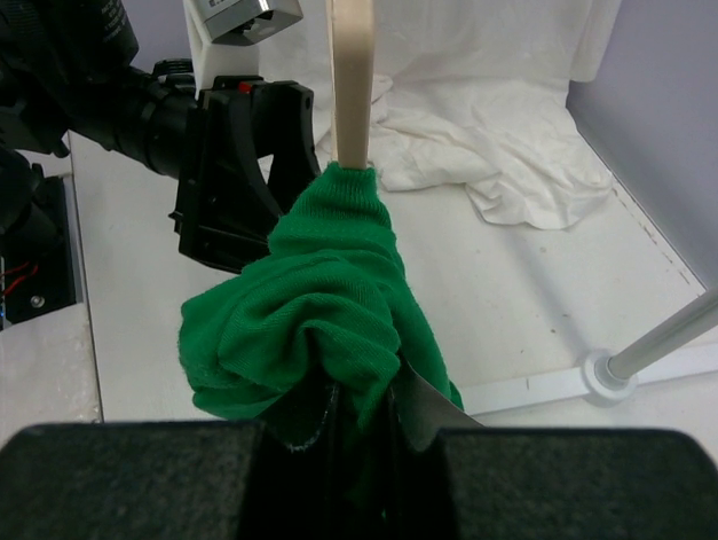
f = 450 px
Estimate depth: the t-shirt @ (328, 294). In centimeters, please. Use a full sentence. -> Looking through the camera, the t-shirt @ (328, 294) is about 10.2 centimeters away.
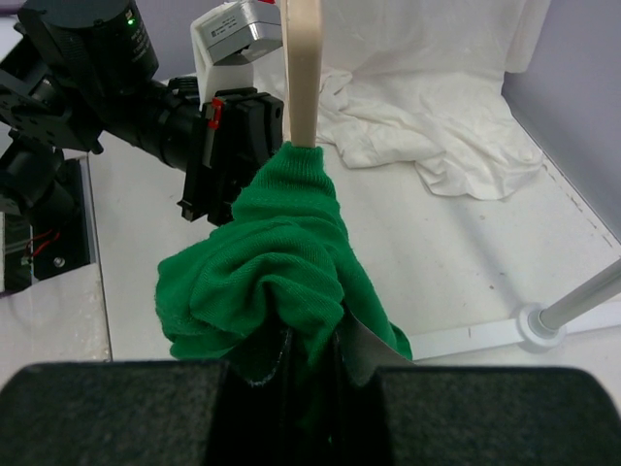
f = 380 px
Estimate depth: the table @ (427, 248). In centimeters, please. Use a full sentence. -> Looking through the camera, the table @ (427, 248) is about 53.8 centimeters away.
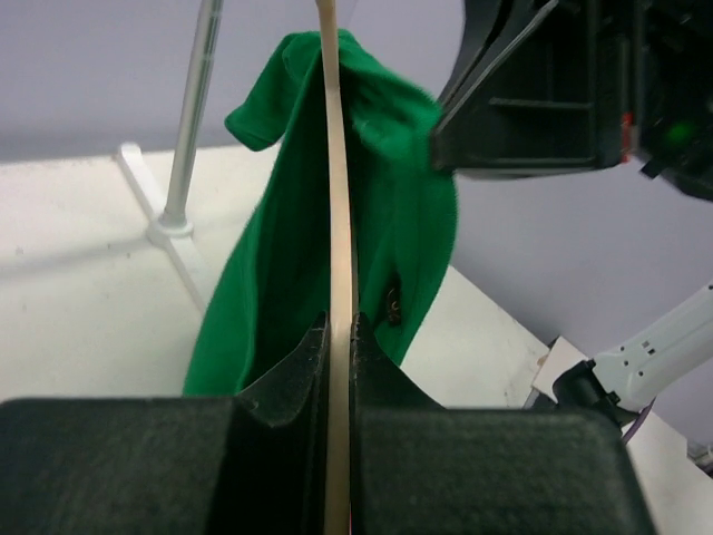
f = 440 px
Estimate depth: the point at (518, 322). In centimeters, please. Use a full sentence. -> Looking through the camera, the point at (518, 322) is about 87.9 centimeters away.
